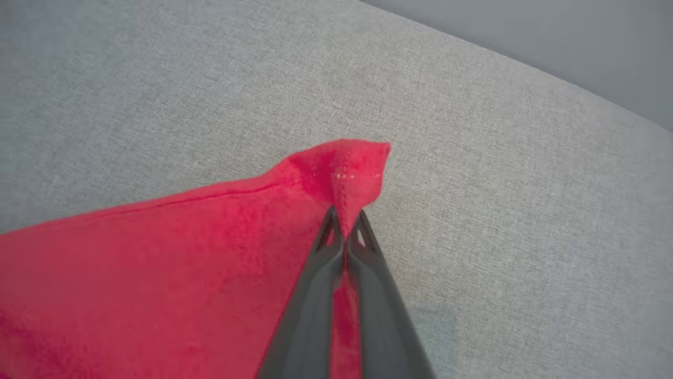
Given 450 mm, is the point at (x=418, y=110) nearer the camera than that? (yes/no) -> yes
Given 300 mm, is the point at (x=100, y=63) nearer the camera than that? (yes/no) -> yes
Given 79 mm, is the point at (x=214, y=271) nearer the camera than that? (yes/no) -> no
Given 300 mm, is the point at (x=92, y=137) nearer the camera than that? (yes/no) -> yes
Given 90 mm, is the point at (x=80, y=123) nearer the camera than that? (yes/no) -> no
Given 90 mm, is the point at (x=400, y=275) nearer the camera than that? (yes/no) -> no
